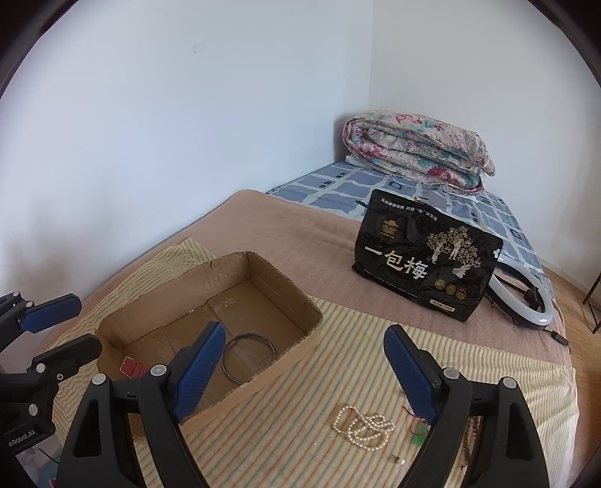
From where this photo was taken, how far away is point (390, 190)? Approx. 79.5 centimetres.
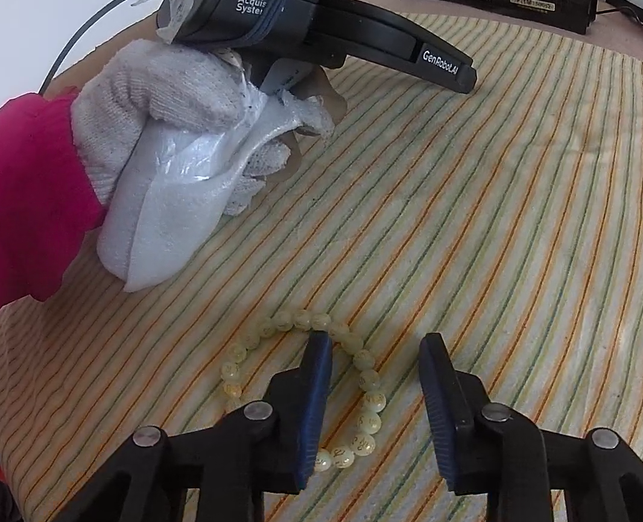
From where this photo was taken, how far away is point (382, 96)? Approx. 21.2 centimetres.
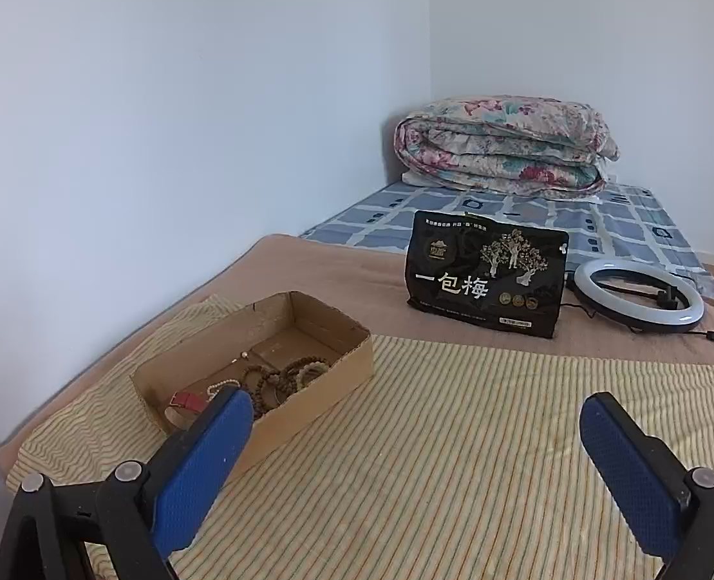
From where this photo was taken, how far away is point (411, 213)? Approx. 108.0 centimetres.
